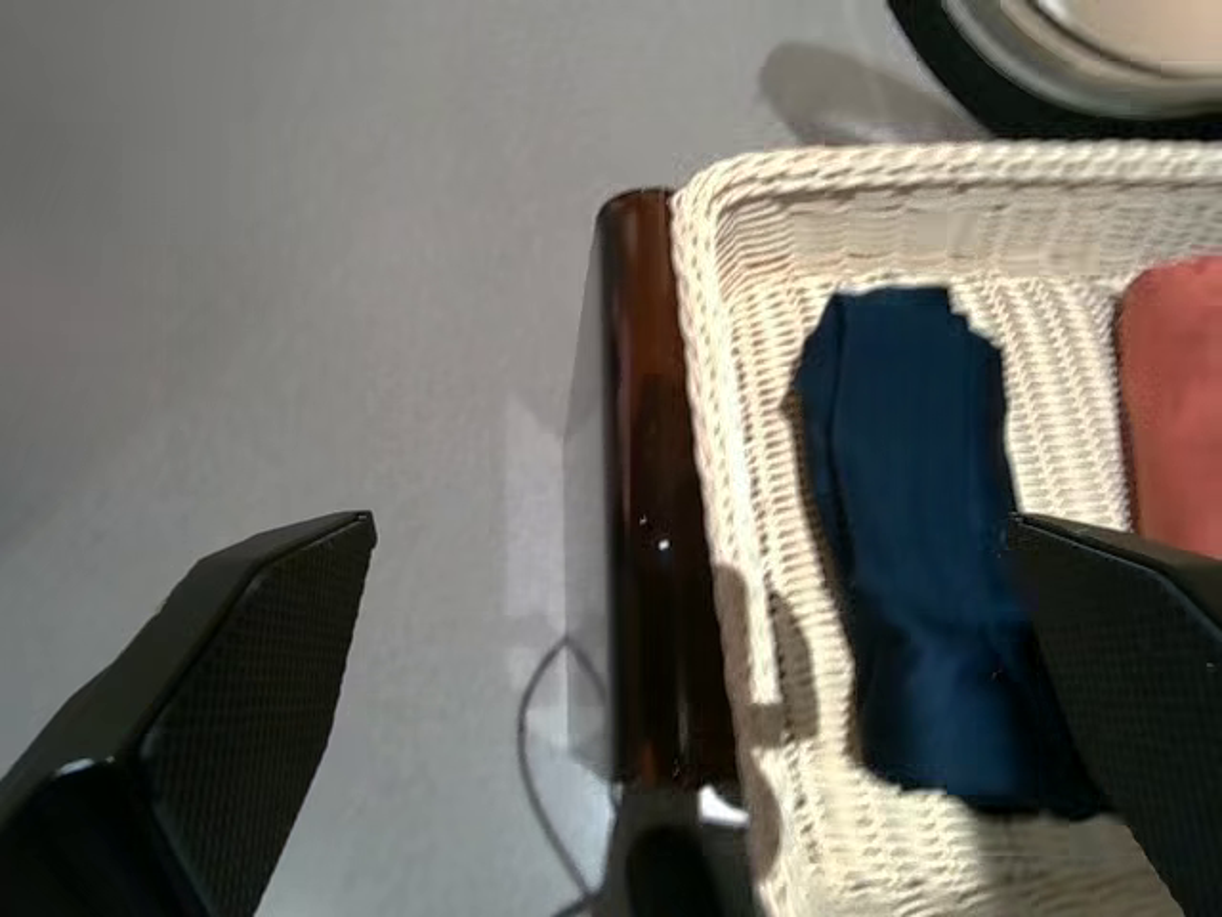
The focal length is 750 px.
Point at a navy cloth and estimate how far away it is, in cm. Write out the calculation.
Position in the image: (902, 392)
Endpoints: (870, 293), (990, 810)
Size in the image = sqrt((990 - 870)^2 + (810 - 293)^2) = 531 px
Physical size: about 21.4 cm
Distance = focal length * physical size / size in the image = 750 * 21.4 / 531 = 30.2 cm
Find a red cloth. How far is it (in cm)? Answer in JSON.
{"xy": [1173, 304], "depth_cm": 32.8}
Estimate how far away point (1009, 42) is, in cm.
41.8
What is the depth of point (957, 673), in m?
0.28
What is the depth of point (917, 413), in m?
0.31
